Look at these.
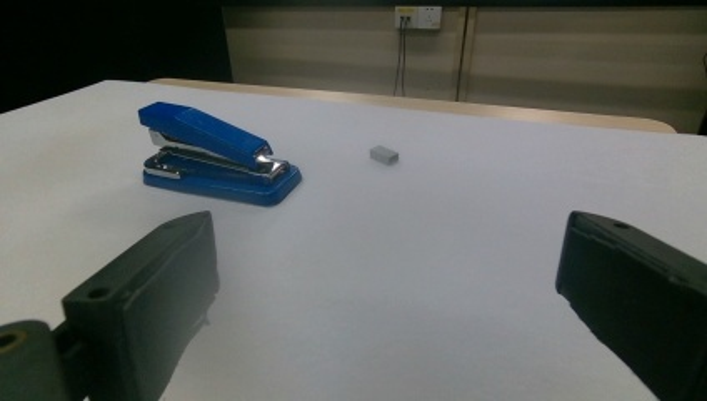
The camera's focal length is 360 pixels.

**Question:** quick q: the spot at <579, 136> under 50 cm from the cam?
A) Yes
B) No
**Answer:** A) Yes

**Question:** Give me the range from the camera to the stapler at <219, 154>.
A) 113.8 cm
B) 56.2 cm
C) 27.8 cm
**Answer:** C) 27.8 cm

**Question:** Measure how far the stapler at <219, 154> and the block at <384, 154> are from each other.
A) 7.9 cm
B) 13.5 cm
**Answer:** B) 13.5 cm

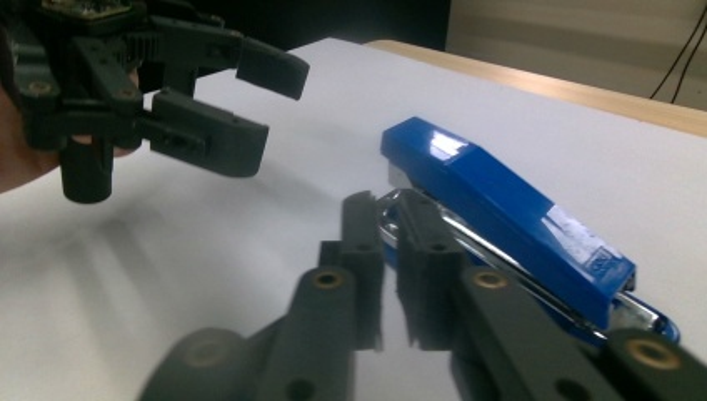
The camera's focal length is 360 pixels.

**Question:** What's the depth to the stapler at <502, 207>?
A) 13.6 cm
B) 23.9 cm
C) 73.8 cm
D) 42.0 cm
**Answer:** A) 13.6 cm

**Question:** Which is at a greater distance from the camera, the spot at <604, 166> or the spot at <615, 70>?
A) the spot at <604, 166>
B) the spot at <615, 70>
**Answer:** B) the spot at <615, 70>

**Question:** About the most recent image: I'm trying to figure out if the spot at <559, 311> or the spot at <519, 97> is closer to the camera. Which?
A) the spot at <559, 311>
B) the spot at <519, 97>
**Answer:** A) the spot at <559, 311>

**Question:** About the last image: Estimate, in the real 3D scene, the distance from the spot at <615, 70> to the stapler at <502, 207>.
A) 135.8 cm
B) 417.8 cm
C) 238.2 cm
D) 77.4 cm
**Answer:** A) 135.8 cm

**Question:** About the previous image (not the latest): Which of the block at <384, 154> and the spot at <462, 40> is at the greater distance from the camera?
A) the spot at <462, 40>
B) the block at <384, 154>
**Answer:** A) the spot at <462, 40>

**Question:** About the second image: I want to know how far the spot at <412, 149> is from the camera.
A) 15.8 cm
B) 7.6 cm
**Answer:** A) 15.8 cm

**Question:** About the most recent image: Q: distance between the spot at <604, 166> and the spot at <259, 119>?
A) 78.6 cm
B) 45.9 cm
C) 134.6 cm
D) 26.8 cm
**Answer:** D) 26.8 cm

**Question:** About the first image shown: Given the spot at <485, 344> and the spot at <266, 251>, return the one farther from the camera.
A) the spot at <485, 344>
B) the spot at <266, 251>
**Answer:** B) the spot at <266, 251>

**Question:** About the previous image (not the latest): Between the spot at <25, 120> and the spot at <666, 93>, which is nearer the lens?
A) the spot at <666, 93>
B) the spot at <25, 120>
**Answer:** B) the spot at <25, 120>

